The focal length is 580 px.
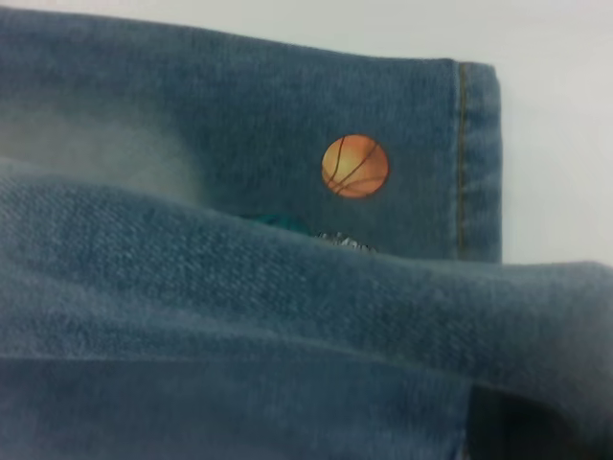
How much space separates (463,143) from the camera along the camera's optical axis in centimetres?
27.1

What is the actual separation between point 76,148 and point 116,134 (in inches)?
0.82

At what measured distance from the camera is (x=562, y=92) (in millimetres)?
270

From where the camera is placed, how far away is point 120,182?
28.3 centimetres

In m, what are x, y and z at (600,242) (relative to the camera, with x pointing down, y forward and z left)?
(0.003, 0.250, -0.127)

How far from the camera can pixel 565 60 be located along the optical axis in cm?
28.0

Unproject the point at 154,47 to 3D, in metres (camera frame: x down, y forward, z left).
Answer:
(-0.097, 0.303, 0.076)

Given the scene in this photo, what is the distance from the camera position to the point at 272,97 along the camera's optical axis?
28.8 cm

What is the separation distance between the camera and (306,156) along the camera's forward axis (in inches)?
10.98

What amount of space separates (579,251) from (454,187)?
0.195ft

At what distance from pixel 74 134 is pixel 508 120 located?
21.1cm

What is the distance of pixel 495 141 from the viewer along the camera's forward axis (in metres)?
0.271

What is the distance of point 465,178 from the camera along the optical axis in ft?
0.873

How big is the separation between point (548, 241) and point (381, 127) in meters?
0.091

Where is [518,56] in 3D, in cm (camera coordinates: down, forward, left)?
(-8.7, 28.4, -10.5)

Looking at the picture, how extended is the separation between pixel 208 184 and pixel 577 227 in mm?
167

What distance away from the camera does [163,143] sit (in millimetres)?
287

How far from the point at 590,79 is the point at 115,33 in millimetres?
236
